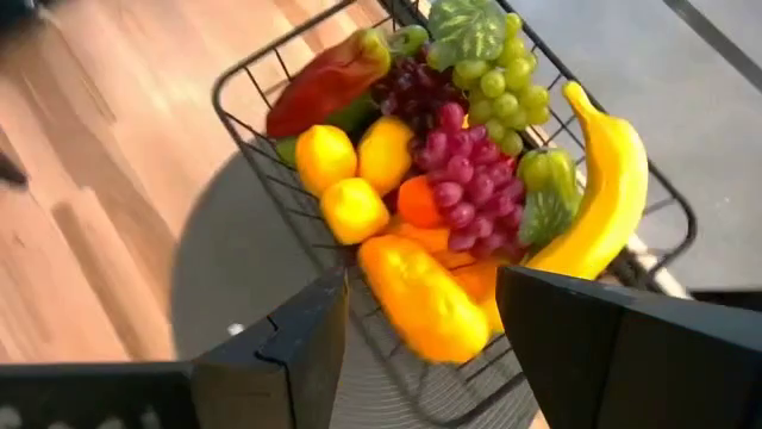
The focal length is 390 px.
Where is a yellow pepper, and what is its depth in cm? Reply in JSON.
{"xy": [437, 319], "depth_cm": 26.0}
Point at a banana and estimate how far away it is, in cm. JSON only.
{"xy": [578, 255], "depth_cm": 25.6}
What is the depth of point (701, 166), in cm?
130.0
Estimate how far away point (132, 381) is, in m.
0.034
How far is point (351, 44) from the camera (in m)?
0.285
